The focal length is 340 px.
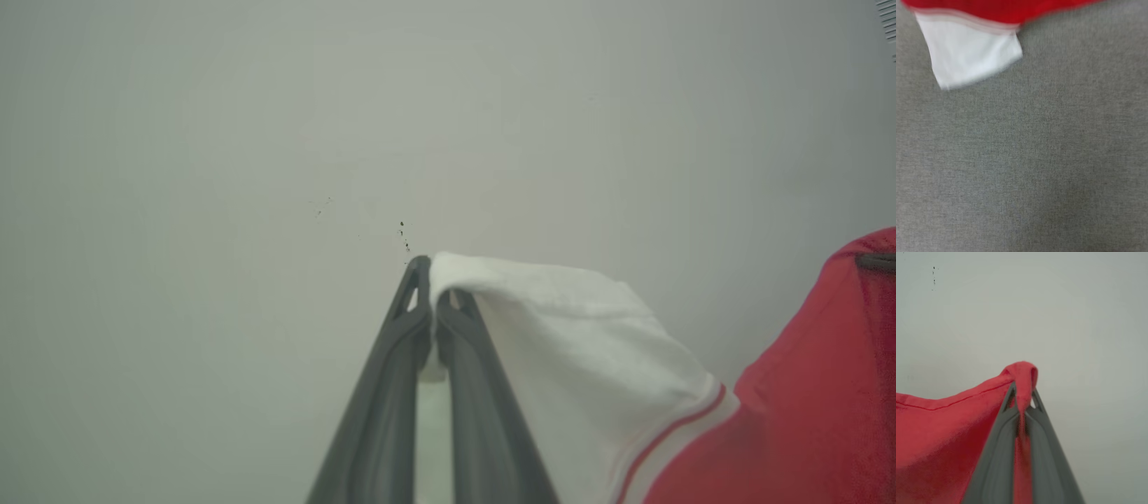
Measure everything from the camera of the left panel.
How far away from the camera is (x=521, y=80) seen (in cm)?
41.2

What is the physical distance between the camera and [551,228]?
0.432m

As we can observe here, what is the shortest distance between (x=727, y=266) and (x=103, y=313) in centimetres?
77.9

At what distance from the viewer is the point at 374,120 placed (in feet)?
1.279

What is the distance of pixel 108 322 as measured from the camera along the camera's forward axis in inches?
12.93

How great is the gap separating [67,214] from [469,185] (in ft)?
1.435

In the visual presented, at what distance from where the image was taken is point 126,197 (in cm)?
34.8

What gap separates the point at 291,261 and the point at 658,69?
50.0cm

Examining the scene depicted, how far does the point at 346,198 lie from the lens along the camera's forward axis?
0.377 m

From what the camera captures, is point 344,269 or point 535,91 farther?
point 535,91

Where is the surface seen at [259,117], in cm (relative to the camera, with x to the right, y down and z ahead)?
(-20.8, -13.7, 37.2)

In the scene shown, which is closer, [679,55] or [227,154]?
[227,154]

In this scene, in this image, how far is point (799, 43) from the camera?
441 millimetres

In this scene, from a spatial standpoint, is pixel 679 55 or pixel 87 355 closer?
pixel 87 355

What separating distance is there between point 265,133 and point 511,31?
0.313 meters

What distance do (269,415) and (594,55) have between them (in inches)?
22.20

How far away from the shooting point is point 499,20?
1.341 ft

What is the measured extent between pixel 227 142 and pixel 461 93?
10.54 inches

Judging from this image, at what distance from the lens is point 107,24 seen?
1.175 ft

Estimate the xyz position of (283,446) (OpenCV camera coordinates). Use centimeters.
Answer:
(-17.4, 21.7, 35.3)

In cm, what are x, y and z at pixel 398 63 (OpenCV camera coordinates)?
(-5.7, -20.8, 39.4)
